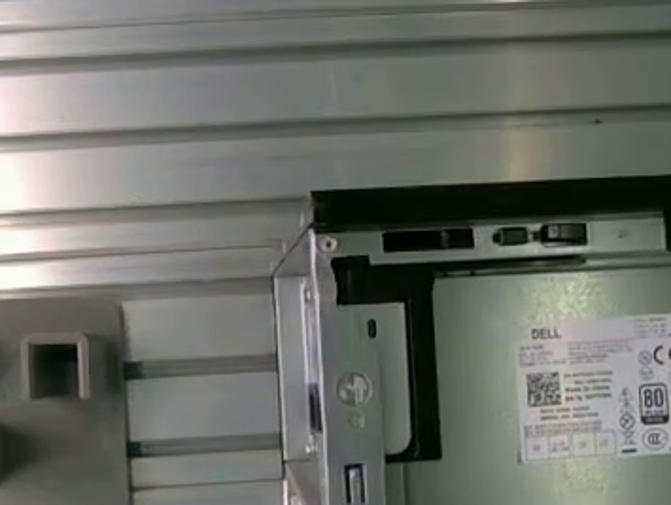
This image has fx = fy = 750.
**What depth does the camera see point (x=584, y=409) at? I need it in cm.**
From the viewpoint of this photo, point (x=584, y=409) is 23.5 centimeters away.

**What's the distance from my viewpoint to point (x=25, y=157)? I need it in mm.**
Point (x=25, y=157) lies at roughly 373 millimeters from the camera.

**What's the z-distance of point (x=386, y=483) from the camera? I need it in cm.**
Point (x=386, y=483) appears at a camera distance of 22.2 centimeters.

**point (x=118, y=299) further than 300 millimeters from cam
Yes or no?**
yes

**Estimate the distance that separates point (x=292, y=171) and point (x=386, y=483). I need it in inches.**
Measured in 3D, the distance from point (x=292, y=171) to point (x=386, y=483) is 8.2 inches.

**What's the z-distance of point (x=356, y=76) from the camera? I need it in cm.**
In camera coordinates, point (x=356, y=76) has a depth of 40.4 centimeters.

